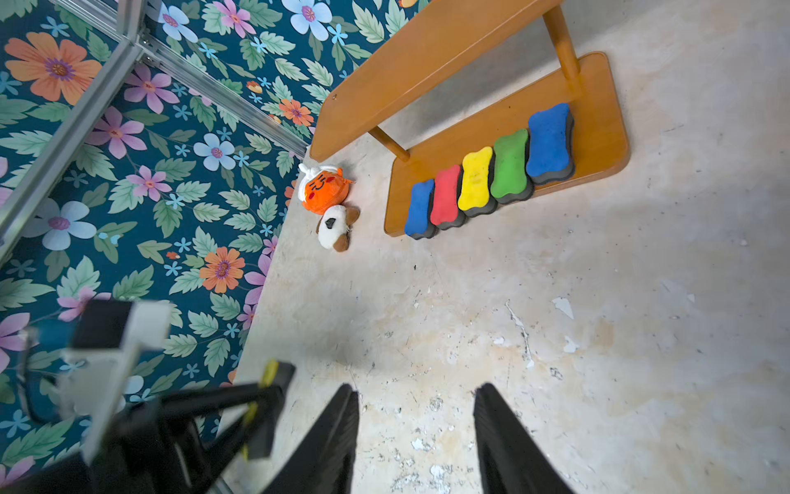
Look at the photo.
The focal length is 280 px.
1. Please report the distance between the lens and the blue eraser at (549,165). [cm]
24.7 cm.
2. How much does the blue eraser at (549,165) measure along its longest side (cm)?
6.7 cm.
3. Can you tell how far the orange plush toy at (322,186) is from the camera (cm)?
50.6 cm.
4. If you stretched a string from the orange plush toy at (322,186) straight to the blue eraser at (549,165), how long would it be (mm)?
384 mm.
